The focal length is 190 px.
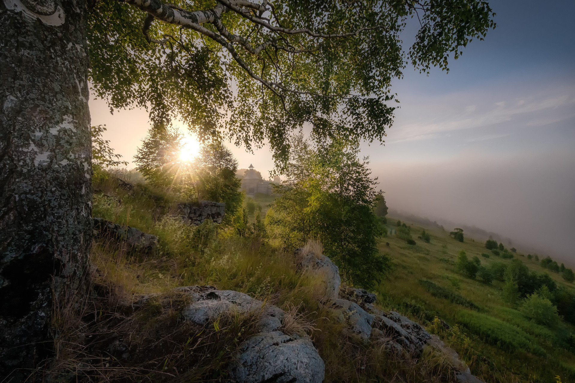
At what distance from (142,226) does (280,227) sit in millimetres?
10988

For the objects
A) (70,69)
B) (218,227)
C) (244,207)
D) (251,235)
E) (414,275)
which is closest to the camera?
(70,69)

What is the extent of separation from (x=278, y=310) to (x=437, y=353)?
12.4 feet

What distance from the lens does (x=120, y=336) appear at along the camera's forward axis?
177 centimetres

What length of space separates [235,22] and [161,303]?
246 inches

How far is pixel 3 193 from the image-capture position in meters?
1.41

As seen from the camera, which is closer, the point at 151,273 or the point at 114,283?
the point at 114,283

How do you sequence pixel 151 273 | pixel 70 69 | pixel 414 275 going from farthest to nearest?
pixel 414 275 > pixel 151 273 > pixel 70 69

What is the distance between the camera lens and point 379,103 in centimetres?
463

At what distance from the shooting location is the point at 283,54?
5473 mm

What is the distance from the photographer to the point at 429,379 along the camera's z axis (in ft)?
9.91

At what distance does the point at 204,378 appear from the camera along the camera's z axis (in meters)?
1.61

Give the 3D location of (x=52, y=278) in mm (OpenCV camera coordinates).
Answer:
(-1917, 711, 1584)

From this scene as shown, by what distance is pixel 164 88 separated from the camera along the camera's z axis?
14.9 ft

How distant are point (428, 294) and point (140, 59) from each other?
35.0m

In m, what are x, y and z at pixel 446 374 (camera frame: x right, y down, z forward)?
(2.90, 3.34, 3.54)

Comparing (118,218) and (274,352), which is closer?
(274,352)

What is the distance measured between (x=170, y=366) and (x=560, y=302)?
56.9 m

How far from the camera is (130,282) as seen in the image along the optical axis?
2.46 meters

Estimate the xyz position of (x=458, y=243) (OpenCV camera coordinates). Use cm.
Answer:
(6356, 1919, 7200)

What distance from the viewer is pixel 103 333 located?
1.74 meters

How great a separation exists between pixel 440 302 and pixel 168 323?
107 ft

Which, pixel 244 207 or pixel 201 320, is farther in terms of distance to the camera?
pixel 244 207
